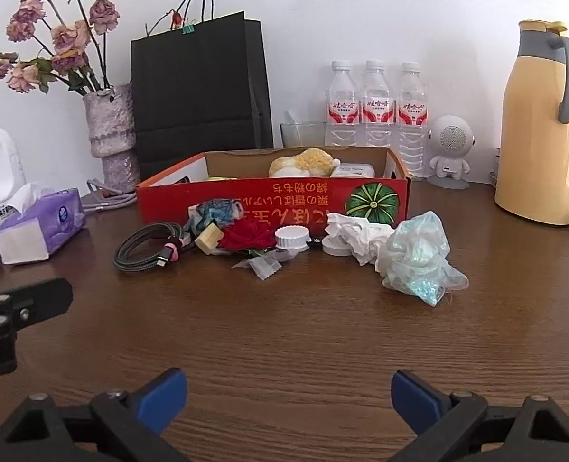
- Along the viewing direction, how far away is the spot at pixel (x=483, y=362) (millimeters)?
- 194 millimeters
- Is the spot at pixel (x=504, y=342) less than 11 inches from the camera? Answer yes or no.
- yes
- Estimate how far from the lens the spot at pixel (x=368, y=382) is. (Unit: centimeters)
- 19 centimeters
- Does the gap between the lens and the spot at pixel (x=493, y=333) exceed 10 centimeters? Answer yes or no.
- yes
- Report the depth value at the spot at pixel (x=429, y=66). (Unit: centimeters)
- 57 centimeters
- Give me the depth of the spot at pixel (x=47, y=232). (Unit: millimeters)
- 411 millimeters
